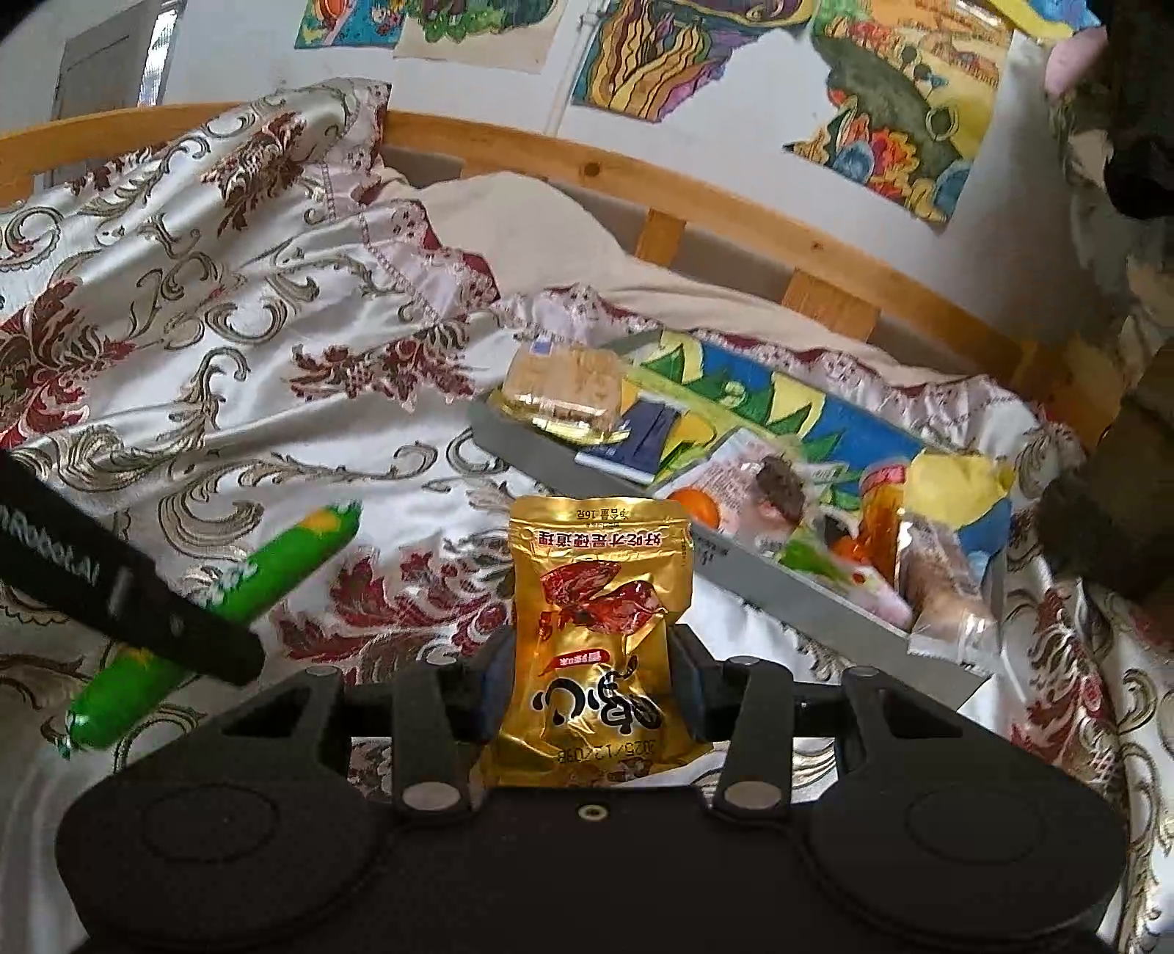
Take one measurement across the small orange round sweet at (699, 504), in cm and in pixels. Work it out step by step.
Real span ≈ 2.9 cm
Edge pixels: (680, 489), (720, 522)
Span in the image = √((720 - 680)² + (522 - 489)²) = 52 px
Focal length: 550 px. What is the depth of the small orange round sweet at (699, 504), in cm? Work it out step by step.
Depth = focal length · real span / span in the image = 550 · 2.9 / 52 = 30.7 cm
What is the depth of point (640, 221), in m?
0.60
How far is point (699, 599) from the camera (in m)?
0.27
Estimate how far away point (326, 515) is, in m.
0.18
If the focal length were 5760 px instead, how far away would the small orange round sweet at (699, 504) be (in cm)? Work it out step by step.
Depth = focal length · real span / span in the image = 5760 · 2.9 / 52 = 321.2 cm
